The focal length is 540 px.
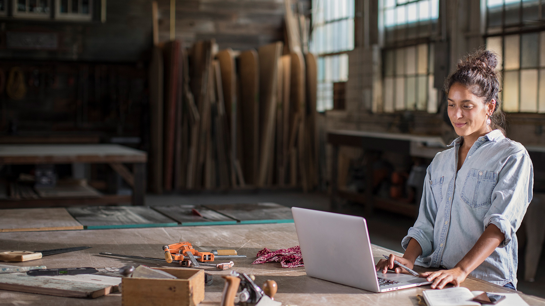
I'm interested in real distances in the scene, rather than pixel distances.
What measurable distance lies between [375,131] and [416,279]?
19.3 feet

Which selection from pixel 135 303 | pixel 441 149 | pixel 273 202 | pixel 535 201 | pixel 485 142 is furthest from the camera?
pixel 273 202

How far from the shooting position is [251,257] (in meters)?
2.04

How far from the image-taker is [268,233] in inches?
97.7

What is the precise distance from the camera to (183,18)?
8781 mm

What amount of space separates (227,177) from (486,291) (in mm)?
6910

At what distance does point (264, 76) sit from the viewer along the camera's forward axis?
8.32 metres

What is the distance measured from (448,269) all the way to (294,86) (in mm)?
6662

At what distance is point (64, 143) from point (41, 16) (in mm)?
1864

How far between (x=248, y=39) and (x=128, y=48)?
202 cm

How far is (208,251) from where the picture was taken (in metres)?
2.12

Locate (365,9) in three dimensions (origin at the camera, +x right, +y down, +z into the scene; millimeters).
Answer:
(1342, -2081, 7758)

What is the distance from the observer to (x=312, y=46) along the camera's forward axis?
361 inches

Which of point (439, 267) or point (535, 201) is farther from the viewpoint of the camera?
point (535, 201)

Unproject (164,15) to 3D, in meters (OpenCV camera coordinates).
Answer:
(-1.76, -2.23, 8.69)

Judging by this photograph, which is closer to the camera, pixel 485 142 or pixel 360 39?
pixel 485 142

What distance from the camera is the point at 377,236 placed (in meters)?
5.41

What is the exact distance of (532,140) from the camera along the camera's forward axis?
520cm

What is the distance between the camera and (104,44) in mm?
8258

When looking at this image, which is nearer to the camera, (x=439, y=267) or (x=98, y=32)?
(x=439, y=267)

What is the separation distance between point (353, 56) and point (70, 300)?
6.94 metres

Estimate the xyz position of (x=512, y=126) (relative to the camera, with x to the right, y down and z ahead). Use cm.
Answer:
(243, -26, 543)

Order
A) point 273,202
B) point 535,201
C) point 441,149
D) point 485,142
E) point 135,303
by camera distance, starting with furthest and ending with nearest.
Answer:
point 273,202 > point 441,149 > point 535,201 > point 485,142 > point 135,303
